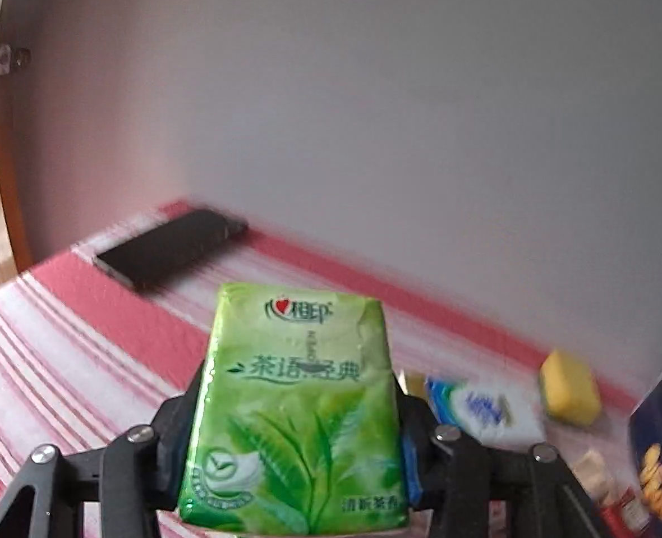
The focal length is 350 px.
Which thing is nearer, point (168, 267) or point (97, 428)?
point (97, 428)

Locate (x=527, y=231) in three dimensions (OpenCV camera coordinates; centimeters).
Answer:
(20.4, -3.9, 31.4)

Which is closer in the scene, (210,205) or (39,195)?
(210,205)

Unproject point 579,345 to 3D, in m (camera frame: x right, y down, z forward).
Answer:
(0.309, 0.090, 0.336)

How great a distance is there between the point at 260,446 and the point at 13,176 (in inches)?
33.74

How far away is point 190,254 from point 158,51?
11.16 inches

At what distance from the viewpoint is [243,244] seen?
346mm

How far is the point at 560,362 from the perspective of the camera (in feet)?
0.825

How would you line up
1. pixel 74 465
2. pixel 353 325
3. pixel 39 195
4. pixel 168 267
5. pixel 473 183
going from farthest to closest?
pixel 39 195
pixel 473 183
pixel 168 267
pixel 353 325
pixel 74 465

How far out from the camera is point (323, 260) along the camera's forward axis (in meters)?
0.359

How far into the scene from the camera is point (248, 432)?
0.238 feet

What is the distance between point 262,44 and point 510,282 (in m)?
0.368

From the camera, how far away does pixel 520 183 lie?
298 mm

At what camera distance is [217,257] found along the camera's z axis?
311mm

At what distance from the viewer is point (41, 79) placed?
1.249 ft

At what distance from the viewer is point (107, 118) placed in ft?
1.283

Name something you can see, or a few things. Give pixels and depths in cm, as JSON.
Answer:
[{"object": "green tissue pack", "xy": [298, 414], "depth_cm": 7.7}, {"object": "black phone", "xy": [175, 248], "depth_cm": 29.2}]
